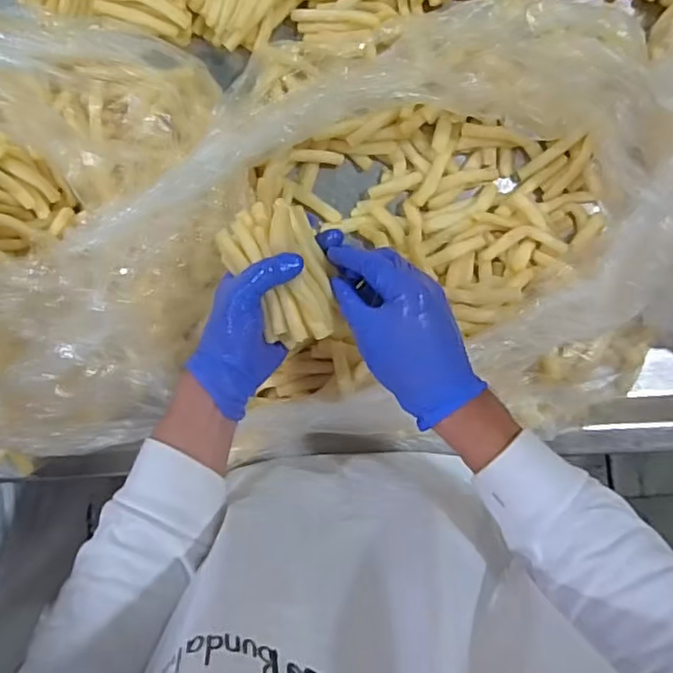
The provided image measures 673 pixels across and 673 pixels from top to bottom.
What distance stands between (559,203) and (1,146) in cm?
56.6

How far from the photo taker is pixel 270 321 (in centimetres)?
47.5

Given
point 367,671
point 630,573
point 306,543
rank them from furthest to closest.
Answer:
point 306,543, point 630,573, point 367,671

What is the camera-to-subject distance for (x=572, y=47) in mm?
538

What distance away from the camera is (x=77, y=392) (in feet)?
1.71

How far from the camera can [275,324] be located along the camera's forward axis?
47.4 cm

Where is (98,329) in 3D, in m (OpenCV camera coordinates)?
(-0.220, -0.009, 0.533)

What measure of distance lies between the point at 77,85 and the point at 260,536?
1.531 feet

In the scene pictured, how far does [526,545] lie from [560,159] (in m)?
0.38

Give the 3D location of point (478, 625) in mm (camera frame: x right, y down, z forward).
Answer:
(75, 154, 362)

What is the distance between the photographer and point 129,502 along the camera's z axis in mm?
431

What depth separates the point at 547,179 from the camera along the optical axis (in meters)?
0.62

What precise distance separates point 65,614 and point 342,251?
311 mm

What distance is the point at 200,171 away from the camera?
1.633 ft

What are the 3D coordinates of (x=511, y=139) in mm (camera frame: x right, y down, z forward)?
(181, -210, 612)

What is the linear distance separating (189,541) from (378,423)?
19.9 centimetres

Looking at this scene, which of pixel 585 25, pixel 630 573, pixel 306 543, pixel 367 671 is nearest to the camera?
pixel 367 671

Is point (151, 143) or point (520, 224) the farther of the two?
point (520, 224)

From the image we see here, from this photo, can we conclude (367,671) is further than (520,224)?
No

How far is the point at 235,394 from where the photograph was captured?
0.47m

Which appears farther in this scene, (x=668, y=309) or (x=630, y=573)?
(x=668, y=309)

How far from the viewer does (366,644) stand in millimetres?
351

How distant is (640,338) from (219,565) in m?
0.46
